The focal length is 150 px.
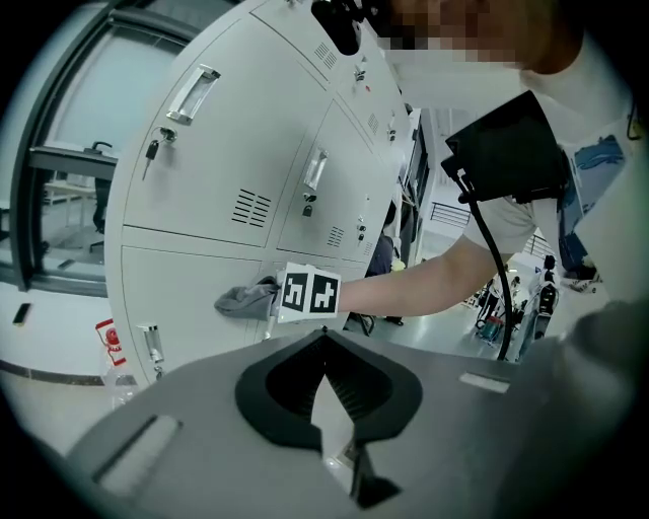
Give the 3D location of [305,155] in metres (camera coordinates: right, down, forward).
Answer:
(-0.044, -0.229, 0.298)

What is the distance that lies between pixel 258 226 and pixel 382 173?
0.561 metres

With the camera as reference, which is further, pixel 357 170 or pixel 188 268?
pixel 357 170

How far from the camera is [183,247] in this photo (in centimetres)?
19.2

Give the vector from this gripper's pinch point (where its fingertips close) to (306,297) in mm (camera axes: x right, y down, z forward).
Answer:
(-32, -5, 79)

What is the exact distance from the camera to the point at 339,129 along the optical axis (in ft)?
1.088

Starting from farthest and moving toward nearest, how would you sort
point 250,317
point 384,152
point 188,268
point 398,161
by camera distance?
point 398,161 > point 384,152 > point 250,317 > point 188,268

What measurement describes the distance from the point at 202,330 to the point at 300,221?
32.8cm

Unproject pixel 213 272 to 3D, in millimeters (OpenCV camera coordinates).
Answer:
(-205, 23, 243)

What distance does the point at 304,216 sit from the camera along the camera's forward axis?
361 mm

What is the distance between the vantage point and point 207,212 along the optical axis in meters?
0.205

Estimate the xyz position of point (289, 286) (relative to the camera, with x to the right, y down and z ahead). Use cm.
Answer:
(-5.1, 3.8, 21.1)

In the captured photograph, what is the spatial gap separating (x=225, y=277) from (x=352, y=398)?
288 millimetres

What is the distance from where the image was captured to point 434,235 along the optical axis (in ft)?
15.682

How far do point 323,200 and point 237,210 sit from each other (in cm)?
22.2

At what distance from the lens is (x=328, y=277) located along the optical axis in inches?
8.55

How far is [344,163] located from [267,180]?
0.244 metres

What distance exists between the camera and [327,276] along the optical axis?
0.710 ft

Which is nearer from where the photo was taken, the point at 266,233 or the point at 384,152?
the point at 266,233

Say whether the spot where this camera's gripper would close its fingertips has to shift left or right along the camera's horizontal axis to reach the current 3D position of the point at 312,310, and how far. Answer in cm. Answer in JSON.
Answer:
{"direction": "left", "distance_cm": 2.4}

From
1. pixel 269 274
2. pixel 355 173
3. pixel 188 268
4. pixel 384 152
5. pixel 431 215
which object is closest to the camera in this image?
pixel 188 268

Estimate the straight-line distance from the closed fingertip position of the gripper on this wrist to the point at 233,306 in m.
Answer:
0.241

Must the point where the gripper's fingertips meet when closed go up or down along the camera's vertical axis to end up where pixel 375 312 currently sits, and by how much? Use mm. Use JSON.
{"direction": "down", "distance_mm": 50}

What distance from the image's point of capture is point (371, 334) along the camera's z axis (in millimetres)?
1353

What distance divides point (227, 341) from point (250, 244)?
24.3 centimetres

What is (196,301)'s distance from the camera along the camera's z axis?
231 millimetres

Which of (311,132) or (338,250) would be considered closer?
(311,132)
